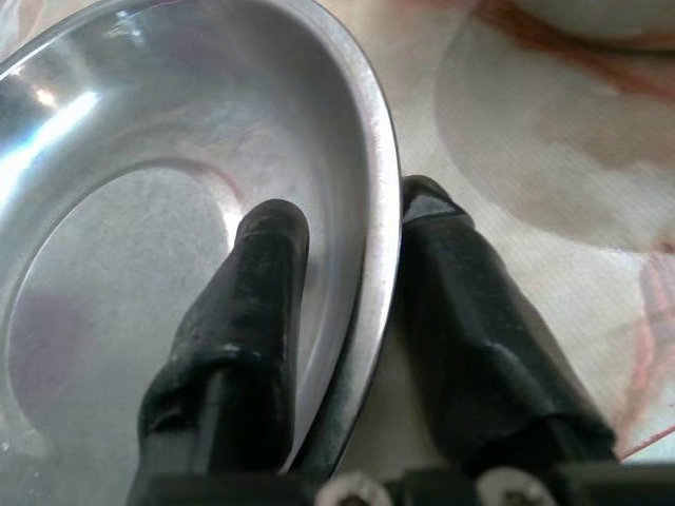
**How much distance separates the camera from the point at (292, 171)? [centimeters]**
12.1 centimeters.

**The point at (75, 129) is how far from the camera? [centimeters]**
Somewhere near 15.7 centimeters.

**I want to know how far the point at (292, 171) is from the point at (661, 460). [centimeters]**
About 10.0 centimeters, straight-line.

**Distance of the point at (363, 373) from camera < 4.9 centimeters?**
No

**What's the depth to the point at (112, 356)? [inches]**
About 4.7 inches.

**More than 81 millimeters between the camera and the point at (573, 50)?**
Yes

